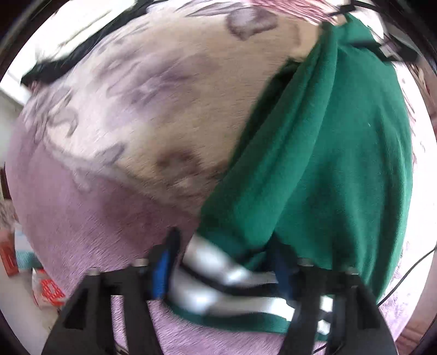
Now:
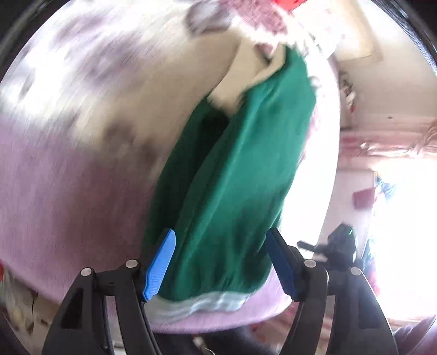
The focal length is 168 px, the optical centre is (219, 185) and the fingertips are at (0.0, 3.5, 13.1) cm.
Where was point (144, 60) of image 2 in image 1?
[193, 76]
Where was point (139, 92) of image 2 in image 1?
[194, 110]
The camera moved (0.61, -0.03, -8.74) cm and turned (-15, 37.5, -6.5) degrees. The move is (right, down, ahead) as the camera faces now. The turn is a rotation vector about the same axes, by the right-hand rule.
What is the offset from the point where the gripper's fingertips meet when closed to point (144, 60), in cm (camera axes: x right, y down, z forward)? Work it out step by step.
Match in image 1: (193, 76)
Lens distortion: too large to triangulate
Estimated depth ≈ 17.2 cm
Right of the camera ≈ -10.7 cm
Down from the camera ≈ -17.8 cm
Offset = (right, down, depth) - fingertips = (-10.7, -17.8, 17.2) - (0.0, 3.5, 13.1) = (-10.7, -21.3, 4.1) cm
Between the fingers? no
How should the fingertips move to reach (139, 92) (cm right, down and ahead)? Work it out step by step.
Match in image 1: (194, 110)
Lens distortion: too large to triangulate
Estimated depth ≈ 17.8 cm
Right of the camera ≈ -10.7 cm
Down from the camera ≈ -12.3 cm
Offset = (right, down, depth) - fingertips = (-10.7, -12.3, 17.8) - (0.0, 3.5, 13.1) = (-10.7, -15.8, 4.7) cm
Between the fingers? no
